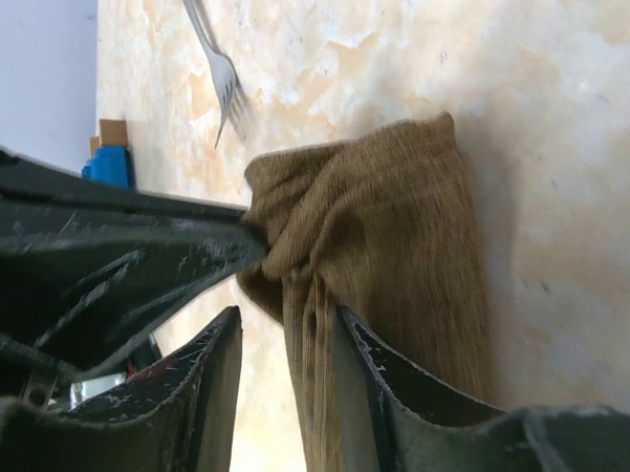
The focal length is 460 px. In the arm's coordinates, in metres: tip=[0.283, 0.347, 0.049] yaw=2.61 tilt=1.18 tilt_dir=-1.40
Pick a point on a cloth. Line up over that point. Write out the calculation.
Cloth: at (362, 212)
Where the gripper would land: (316, 310)
Offset right in the picture ≈ 0.028 m
Offset up in the picture ≈ 0.034 m
Picture right, in the arm's axes = (cos(yaw), sin(yaw)) = (cos(2.61), sin(2.61)) = (-0.862, 0.507)
Picture up, in the arm's axes = (-sin(yaw), cos(yaw)) = (-0.507, -0.862)
Move = offset right · picture right + offset up · picture up = 0.028 · (-0.862, 0.507) + 0.034 · (-0.507, -0.862) = (-0.041, -0.015) m
New position = tip + move = (0.283, 0.347) + (-0.041, -0.015) = (0.242, 0.332) m
Length of the move = √((-0.041)² + (-0.015)²) = 0.044 m
Lined up before the move (within 0.02 m)? 0.044 ≥ 0.02, so no
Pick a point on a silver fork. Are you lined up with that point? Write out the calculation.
Silver fork: at (222, 71)
Where the gripper would land: (316, 310)
Offset right in the picture ≈ -0.115 m
Offset up in the picture ≈ 0.111 m
Picture right, in the arm's axes = (cos(yaw), sin(yaw)) = (cos(2.61), sin(2.61)) = (-0.862, 0.507)
Picture up, in the arm's axes = (-sin(yaw), cos(yaw)) = (-0.507, -0.862)
Move = offset right · picture right + offset up · picture up = -0.115 · (-0.862, 0.507) + 0.111 · (-0.507, -0.862) = (0.043, -0.154) m
New position = tip + move = (0.283, 0.347) + (0.043, -0.154) = (0.326, 0.193) m
Length of the move = √(0.043² + (-0.154)²) = 0.160 m
Lined up (within 0.02 m)? 0.160 ≥ 0.02, so no
